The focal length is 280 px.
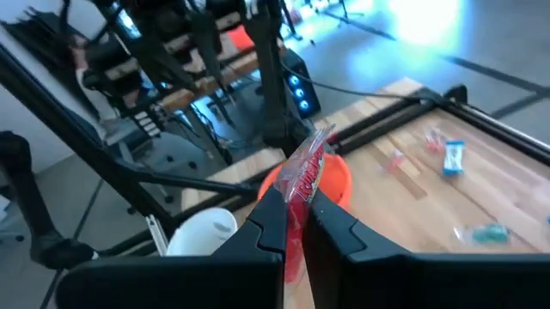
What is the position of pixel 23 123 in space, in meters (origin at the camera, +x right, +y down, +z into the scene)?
(-3.128, -0.372, 3.468)

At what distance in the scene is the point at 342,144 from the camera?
2.307 feet

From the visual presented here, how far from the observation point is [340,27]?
12.467ft

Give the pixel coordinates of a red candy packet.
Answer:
(307,167)

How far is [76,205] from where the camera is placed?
9.630 ft

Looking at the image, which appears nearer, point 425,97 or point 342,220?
point 342,220

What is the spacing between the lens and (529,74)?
1796 mm

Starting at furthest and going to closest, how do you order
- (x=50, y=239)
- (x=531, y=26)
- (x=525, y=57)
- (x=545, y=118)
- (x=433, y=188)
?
1. (x=531, y=26)
2. (x=525, y=57)
3. (x=545, y=118)
4. (x=50, y=239)
5. (x=433, y=188)

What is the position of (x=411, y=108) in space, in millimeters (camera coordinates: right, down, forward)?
(347, -112, 702)

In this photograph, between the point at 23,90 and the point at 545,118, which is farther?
the point at 545,118

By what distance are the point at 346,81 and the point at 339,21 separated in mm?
1698

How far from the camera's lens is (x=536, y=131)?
1472 mm

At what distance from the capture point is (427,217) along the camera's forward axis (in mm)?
490

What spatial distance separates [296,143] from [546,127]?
1.632 meters

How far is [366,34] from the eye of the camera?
329.9cm

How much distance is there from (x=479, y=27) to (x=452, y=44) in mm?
300

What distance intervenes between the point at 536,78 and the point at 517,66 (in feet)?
0.623

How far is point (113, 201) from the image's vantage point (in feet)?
8.876
